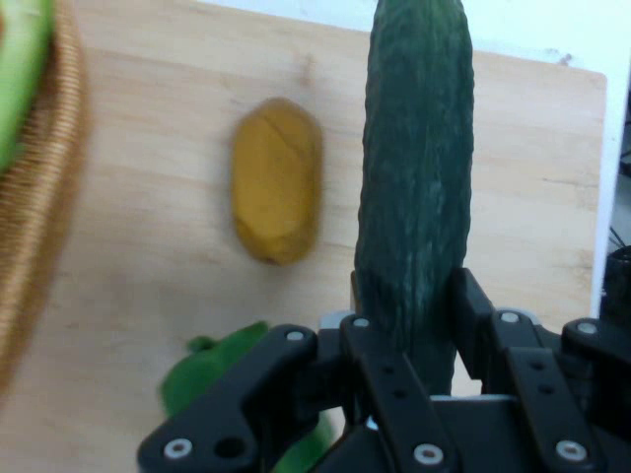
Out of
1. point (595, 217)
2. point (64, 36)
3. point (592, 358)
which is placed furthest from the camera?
point (595, 217)

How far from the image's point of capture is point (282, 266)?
1.157ft

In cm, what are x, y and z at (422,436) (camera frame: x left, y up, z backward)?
(-1.8, -3.3, -9.9)

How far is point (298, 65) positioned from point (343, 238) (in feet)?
0.384

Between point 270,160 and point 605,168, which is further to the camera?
point 605,168

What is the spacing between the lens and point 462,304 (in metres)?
0.170

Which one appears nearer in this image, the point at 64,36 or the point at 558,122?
the point at 64,36

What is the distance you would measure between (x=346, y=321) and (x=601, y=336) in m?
0.061

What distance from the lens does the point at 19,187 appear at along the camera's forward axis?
1.161ft

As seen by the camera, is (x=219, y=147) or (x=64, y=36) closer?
(x=64, y=36)

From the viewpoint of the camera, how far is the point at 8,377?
326mm

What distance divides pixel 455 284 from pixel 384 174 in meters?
0.040

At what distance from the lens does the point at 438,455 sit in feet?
0.306

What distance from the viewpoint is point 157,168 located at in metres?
0.364

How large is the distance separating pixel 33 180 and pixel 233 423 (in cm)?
29.4

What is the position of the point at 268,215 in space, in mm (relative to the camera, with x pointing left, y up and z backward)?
(24, 11, -306)

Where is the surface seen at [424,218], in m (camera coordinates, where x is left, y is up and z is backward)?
(-0.033, 0.005, -0.180)

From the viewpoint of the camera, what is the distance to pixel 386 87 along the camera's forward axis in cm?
18.7

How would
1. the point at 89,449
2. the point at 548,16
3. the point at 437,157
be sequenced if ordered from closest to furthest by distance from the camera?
the point at 437,157 → the point at 89,449 → the point at 548,16

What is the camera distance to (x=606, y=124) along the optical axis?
39.0 cm

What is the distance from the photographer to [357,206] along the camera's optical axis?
1.188 feet

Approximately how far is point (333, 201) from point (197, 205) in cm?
8.2

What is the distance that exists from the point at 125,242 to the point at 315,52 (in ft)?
0.554
